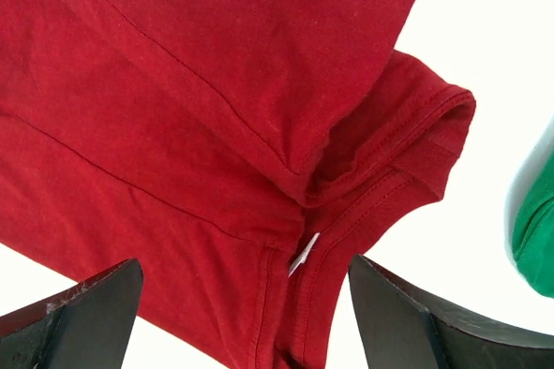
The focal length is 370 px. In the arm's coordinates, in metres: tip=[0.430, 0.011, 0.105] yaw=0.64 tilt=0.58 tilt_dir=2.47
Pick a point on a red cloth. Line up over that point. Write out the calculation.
Red cloth: at (187, 132)
Going straight down, the gripper lands at: (267, 215)
Gap right in the picture ≈ -0.047 m
Gap up in the picture ≈ 0.045 m
Picture right, in the arm's axes = (cos(yaw), sin(yaw)) = (cos(0.64), sin(0.64)) = (0.802, 0.597)
Picture up, in the arm's axes = (-sin(yaw), cos(yaw)) = (-0.597, 0.802)
Move = gap right × picture right + gap up × picture up = -0.047 × (0.802, 0.597) + 0.045 × (-0.597, 0.802) = (-0.065, 0.008) m
New position = tip + move = (0.430, 0.011) + (-0.065, 0.008) = (0.365, 0.019) m
Distance to move = √((-0.065)² + 0.008²) = 0.065 m
Lined up before moving (within 0.02 m)? 0.065 ≥ 0.02, so no
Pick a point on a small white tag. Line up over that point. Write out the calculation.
Small white tag: at (303, 256)
Going straight down, the gripper lands at: (267, 215)
Gap right in the picture ≈ 0.020 m
Gap up in the picture ≈ -0.029 m
Picture right, in the arm's axes = (cos(yaw), sin(yaw)) = (cos(0.64), sin(0.64)) = (0.802, 0.597)
Picture up, in the arm's axes = (-sin(yaw), cos(yaw)) = (-0.597, 0.802)
Move = gap right × picture right + gap up × picture up = 0.020 × (0.802, 0.597) + (-0.029) × (-0.597, 0.802) = (0.033, -0.011) m
New position = tip + move = (0.430, 0.011) + (0.033, -0.011) = (0.463, 0.000) m
Distance to move = √(0.033² + (-0.011)²) = 0.035 m
Lined up before moving (within 0.02 m)? 0.035 ≥ 0.02, so no
